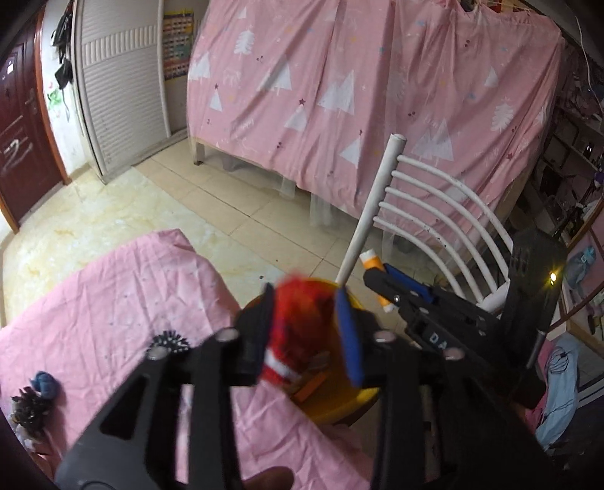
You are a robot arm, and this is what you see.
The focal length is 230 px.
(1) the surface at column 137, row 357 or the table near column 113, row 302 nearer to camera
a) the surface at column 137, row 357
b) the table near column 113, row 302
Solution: a
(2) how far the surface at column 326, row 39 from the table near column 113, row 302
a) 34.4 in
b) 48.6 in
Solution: b
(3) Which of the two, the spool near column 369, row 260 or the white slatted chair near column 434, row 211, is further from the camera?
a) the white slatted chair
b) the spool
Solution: a
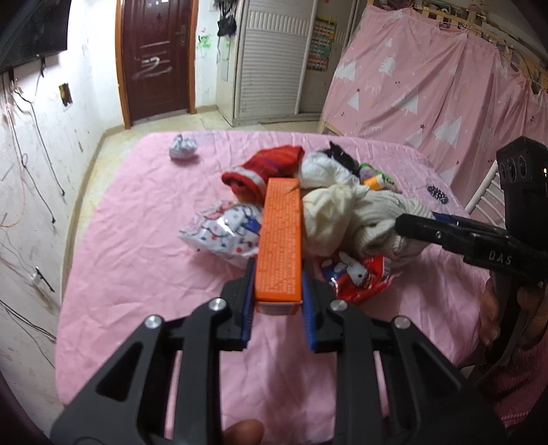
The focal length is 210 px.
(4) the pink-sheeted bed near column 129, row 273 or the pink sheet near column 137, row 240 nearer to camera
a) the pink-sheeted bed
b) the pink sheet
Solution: a
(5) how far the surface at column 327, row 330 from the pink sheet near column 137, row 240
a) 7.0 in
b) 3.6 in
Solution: a
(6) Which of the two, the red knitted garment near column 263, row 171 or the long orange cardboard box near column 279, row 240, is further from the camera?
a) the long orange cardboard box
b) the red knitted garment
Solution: b
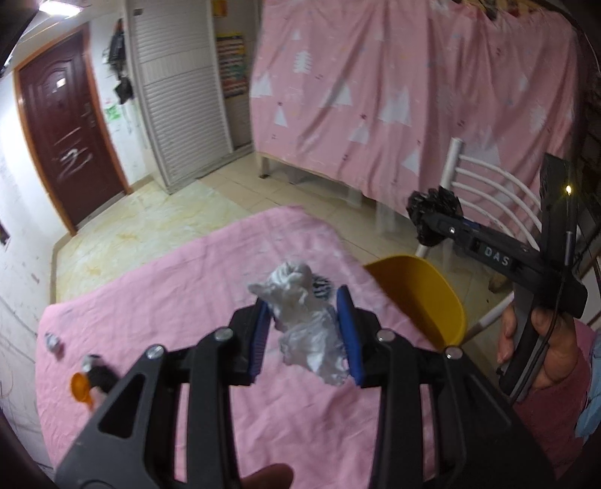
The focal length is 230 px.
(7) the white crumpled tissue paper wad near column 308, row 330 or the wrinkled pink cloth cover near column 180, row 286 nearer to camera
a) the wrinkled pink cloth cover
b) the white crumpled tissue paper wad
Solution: b
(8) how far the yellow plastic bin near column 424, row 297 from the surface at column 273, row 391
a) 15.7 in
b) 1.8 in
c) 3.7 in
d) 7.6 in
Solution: a
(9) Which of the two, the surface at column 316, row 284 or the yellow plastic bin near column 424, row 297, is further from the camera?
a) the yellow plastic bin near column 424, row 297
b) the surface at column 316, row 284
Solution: a
